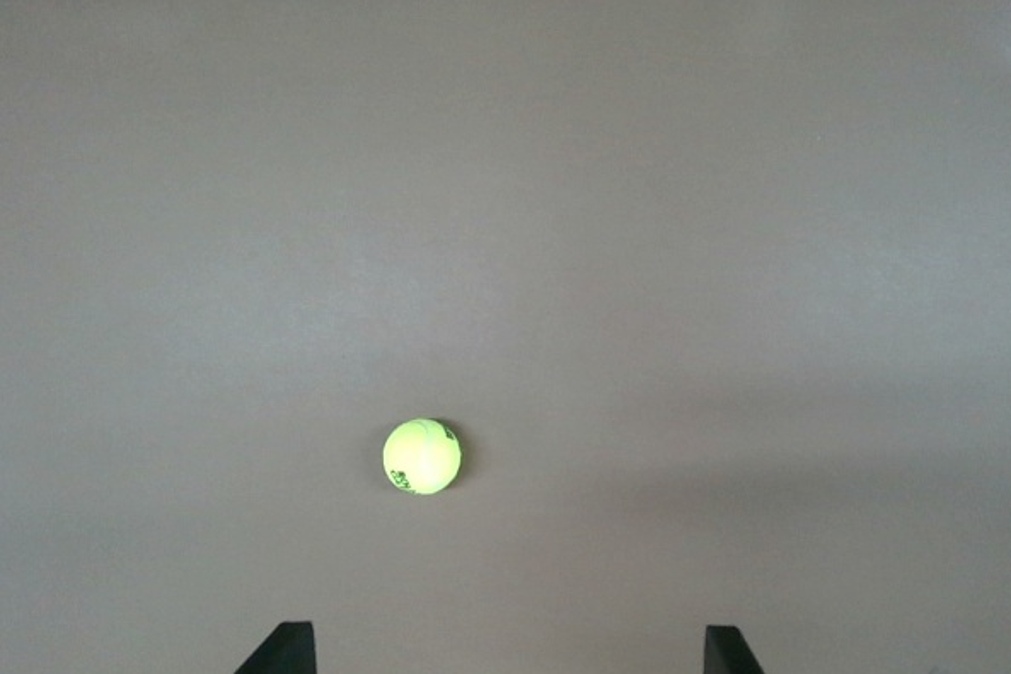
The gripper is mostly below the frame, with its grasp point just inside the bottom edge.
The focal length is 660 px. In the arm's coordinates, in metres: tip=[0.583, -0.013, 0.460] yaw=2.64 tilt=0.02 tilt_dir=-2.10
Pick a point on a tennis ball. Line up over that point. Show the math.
Tennis ball: at (421, 456)
Going straight down, the gripper lands at: (540, 447)
Error right in the image ≈ -0.104 m
Error up in the image ≈ 0.000 m
Image right, in the arm's axes = (cos(yaw), sin(yaw)) = (cos(2.64), sin(2.64)) = (-0.877, 0.481)
Image up, in the arm's axes = (-sin(yaw), cos(yaw)) = (-0.481, -0.877)
Move = error right × image right + error up × image up = -0.104 × (-0.877, 0.481) + 0.000 × (-0.481, -0.877) = (0.091, -0.050) m
Goal = tip + move = (0.583, -0.013) + (0.091, -0.050) = (0.674, -0.063) m
Length of the move = √(0.091² + (-0.050)²) = 0.104 m
Lined up to begin with (within 0.02 m)? 0.104 ≥ 0.02, so no
